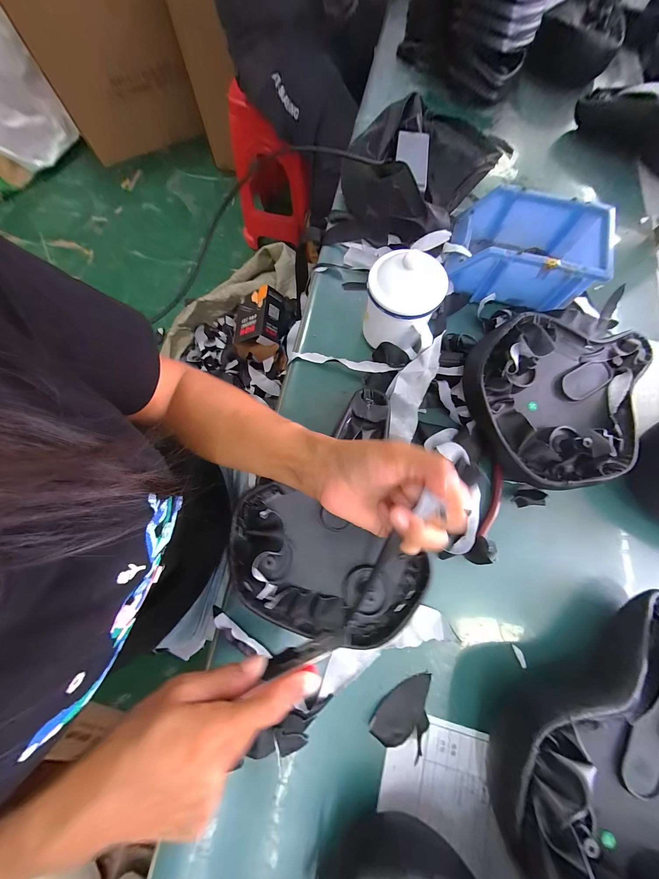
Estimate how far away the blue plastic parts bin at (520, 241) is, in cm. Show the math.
Endpoints: (444, 262), (613, 262)
Real size ≈ 22.6 cm
Size in the image = 613 - 444 = 169 px
Focal length ≈ 280 px
Distance = focal length * real size / size in the image = 280 * 22.6 / 169 = 37.4 cm
